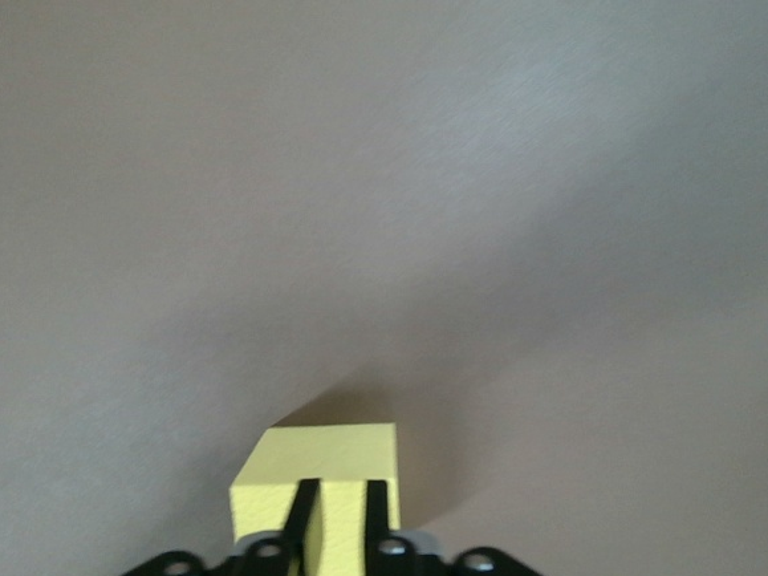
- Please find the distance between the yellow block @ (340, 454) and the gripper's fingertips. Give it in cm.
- 4.7 cm
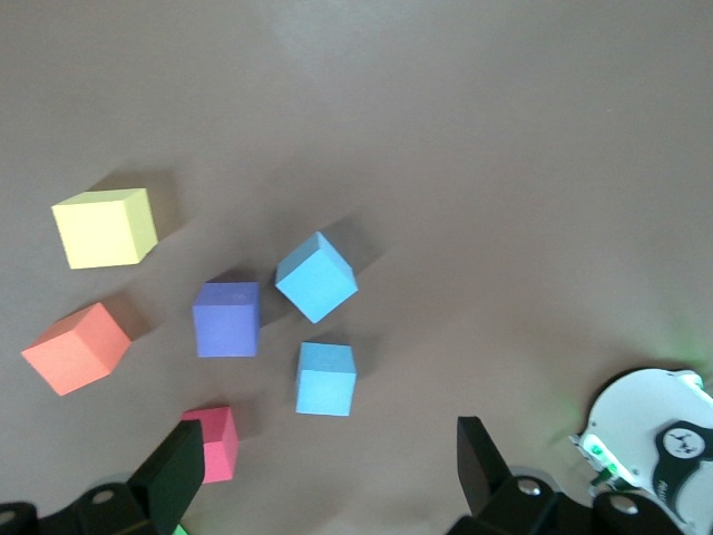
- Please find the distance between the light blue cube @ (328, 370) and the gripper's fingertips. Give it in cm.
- 32.1 cm
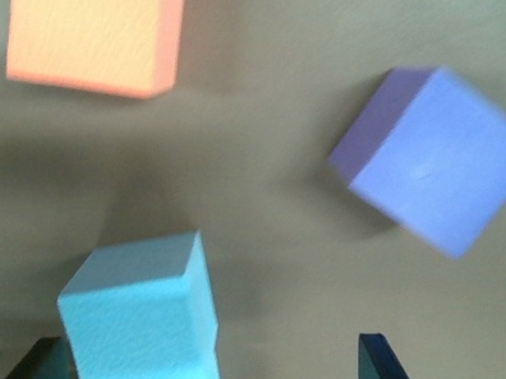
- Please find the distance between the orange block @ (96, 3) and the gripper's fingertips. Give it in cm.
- 13.5 cm
